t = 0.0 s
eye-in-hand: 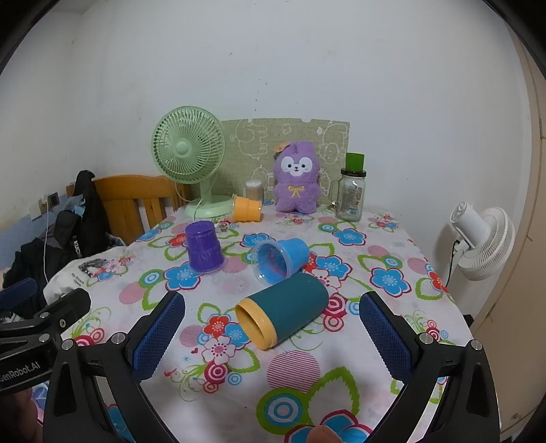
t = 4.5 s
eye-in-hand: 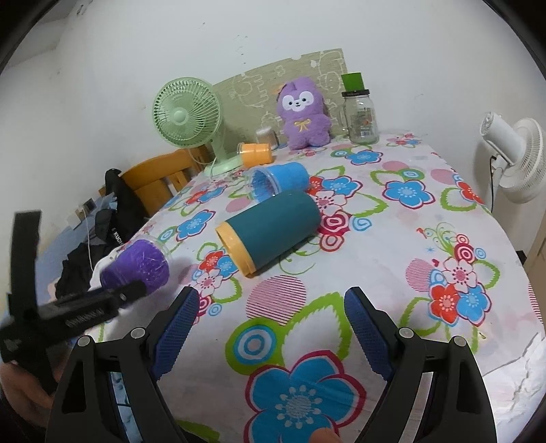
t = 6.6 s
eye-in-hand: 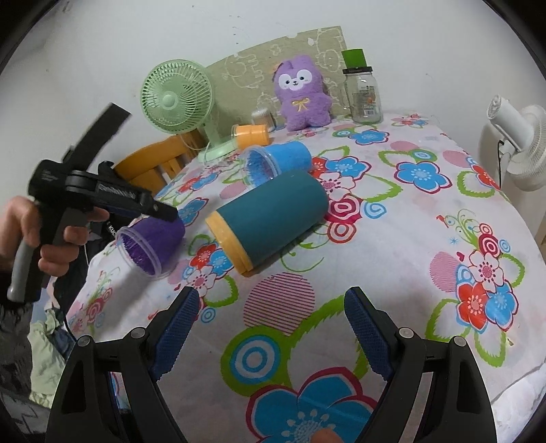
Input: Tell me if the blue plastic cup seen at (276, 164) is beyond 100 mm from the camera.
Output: yes
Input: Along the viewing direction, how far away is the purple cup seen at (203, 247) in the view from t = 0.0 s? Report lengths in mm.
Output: 339 mm
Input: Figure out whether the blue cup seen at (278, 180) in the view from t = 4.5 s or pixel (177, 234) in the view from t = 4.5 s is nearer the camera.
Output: the blue cup seen at (278, 180) in the view from t = 4.5 s
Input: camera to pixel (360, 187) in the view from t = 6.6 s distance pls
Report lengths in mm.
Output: 234 mm
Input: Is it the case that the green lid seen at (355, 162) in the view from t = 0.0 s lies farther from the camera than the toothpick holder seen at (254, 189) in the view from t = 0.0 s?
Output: no
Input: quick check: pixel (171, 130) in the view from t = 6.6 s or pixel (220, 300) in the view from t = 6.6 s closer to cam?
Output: pixel (220, 300) in the view from t = 6.6 s
